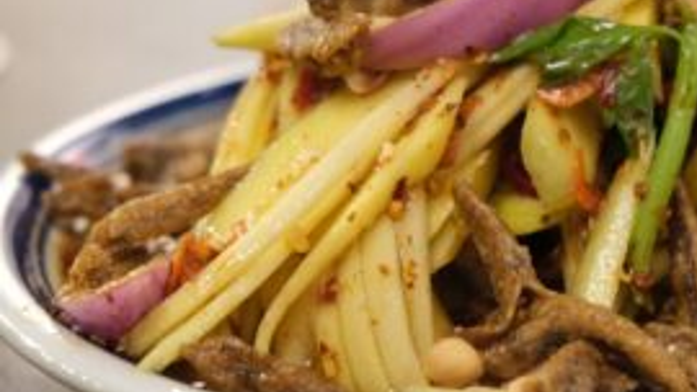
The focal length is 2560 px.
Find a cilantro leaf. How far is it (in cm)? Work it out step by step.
Pixel: (595, 52)
Edges: (530, 32), (656, 96)
Apparent size = √((656 − 530)² + (96 − 32)²) = 141 px
Physical size ≈ 2.6 cm
Depth = focal length × physical size ÷ apparent size = 2560 × 2.6 ÷ 141 = 47.2 cm
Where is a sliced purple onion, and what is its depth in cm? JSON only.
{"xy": [496, 6], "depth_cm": 48.3}
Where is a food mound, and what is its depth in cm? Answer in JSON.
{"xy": [597, 186], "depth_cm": 47.7}
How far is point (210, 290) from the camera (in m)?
0.461
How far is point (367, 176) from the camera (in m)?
0.473
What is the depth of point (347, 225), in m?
0.469
